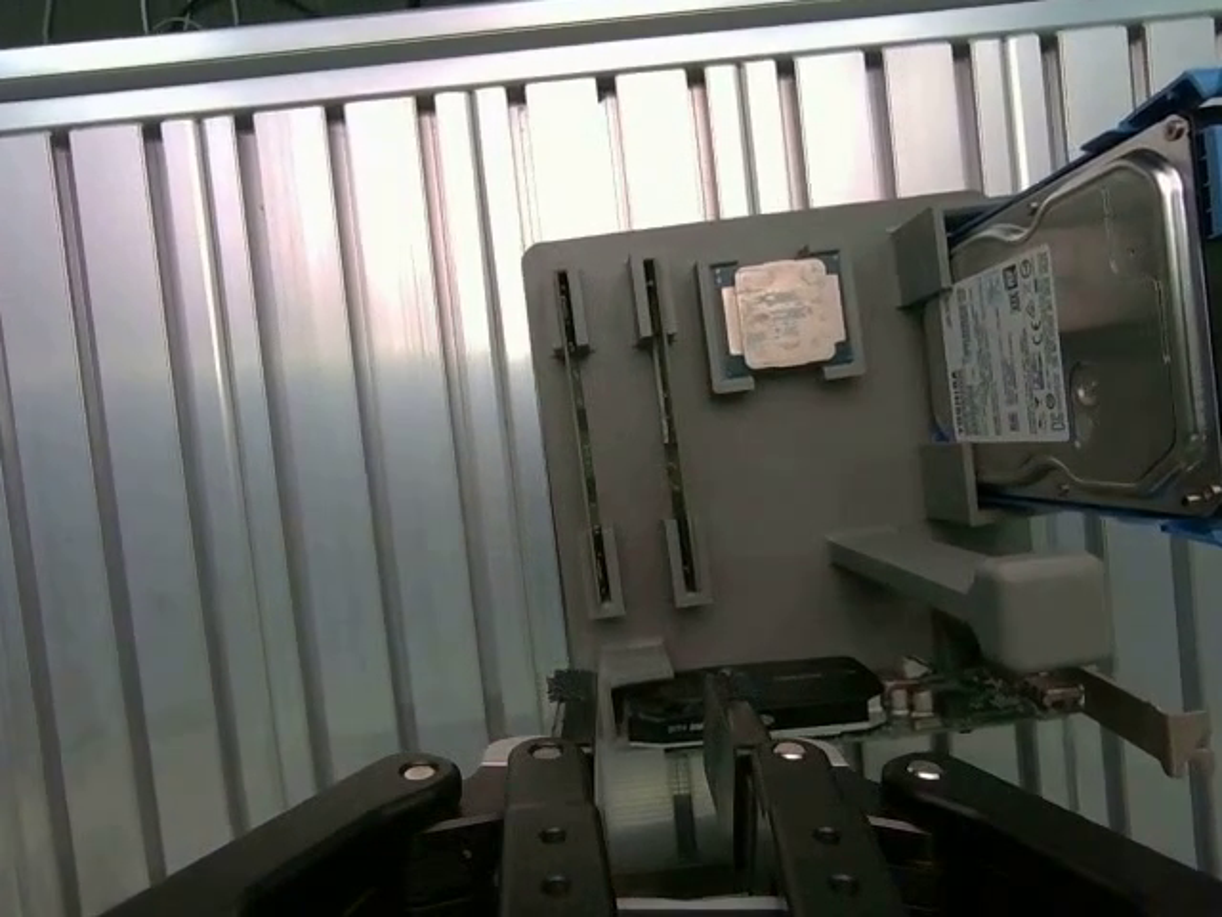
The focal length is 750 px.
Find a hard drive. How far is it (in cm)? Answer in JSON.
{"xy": [1072, 354], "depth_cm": 22.5}
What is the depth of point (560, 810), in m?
0.09
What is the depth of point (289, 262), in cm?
33.0
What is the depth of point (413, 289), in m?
0.33
